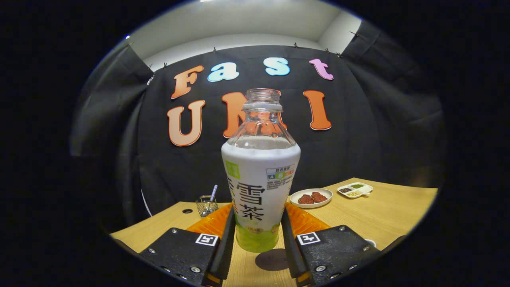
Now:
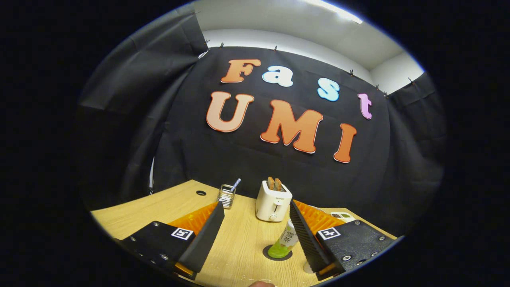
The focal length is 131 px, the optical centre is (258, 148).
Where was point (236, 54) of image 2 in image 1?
[179, 68]
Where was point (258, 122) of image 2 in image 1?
[217, 122]
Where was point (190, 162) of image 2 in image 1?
[172, 185]
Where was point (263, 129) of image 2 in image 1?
[224, 127]
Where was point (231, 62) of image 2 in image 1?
[176, 77]
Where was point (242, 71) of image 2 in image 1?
[188, 81]
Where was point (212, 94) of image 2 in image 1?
[168, 113]
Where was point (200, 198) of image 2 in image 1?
[187, 215]
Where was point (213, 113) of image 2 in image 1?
[174, 130]
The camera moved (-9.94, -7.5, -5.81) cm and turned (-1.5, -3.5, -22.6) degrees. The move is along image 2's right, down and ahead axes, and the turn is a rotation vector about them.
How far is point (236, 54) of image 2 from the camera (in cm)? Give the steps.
Match in image 1: (179, 68)
Lens distortion: too large to triangulate
Estimated depth ≈ 81.4 cm
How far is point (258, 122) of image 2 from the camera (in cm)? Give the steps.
Match in image 1: (217, 122)
Lens distortion: too large to triangulate
Estimated depth ≈ 72.1 cm
